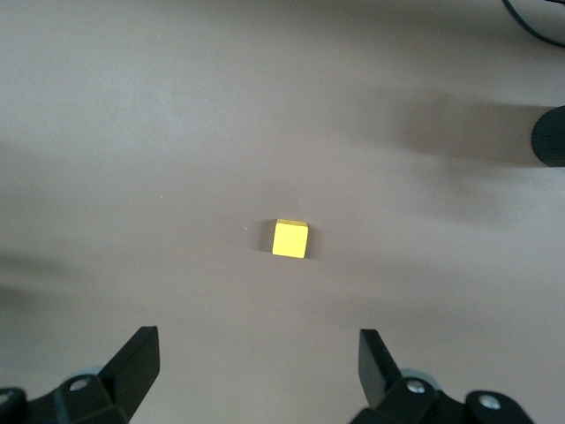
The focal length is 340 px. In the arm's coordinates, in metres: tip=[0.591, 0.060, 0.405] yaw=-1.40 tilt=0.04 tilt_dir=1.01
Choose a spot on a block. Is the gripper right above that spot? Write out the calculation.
Block: pixel (290, 238)
Going straight down, the gripper lands at: (281, 230)
Error right in the image ~ 0.012 m
Error up in the image ~ -0.012 m
Image right, in the arm's axes = (cos(yaw), sin(yaw)) = (cos(-1.40), sin(-1.40)) = (0.170, -0.985)
Image up, in the arm's axes = (-sin(yaw), cos(yaw)) = (0.985, 0.170)
Move = error right * image right + error up * image up = 0.012 * (0.170, -0.985) + (-0.012) * (0.985, 0.170) = (-0.010, -0.014) m
New position = tip + move = (0.591, 0.060) + (-0.010, -0.014) = (0.581, 0.046) m
Length of the move = sqrt((-0.010)**2 + (-0.014)**2) = 0.017 m
Lined up (within 0.02 m)? 0.017 < 0.02, so yes
